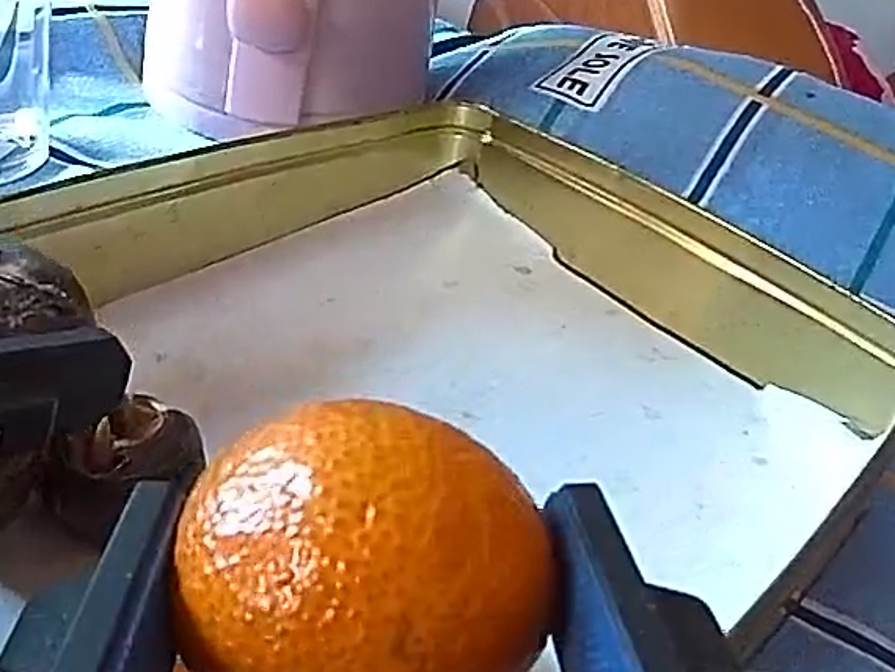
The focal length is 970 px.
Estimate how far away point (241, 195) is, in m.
0.29
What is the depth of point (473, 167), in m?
0.35
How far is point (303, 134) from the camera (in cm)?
30.1
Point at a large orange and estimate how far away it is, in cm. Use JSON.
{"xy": [361, 564], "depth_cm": 9.4}
